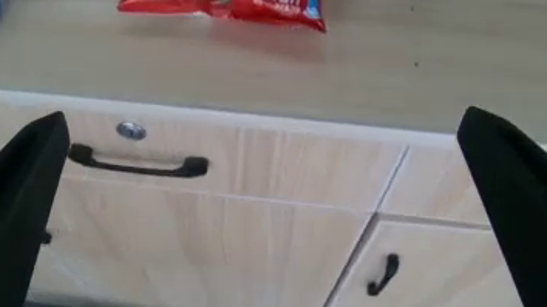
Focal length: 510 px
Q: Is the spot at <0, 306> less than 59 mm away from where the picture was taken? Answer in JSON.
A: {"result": false}
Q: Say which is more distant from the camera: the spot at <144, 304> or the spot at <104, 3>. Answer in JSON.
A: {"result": "spot at <144, 304>"}
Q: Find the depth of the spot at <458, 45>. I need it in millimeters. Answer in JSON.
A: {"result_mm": 416}
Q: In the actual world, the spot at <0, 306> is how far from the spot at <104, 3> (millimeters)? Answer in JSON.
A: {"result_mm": 392}
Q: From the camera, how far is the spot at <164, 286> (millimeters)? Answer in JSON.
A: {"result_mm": 853}
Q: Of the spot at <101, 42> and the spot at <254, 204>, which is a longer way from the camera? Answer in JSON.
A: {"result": "spot at <254, 204>"}
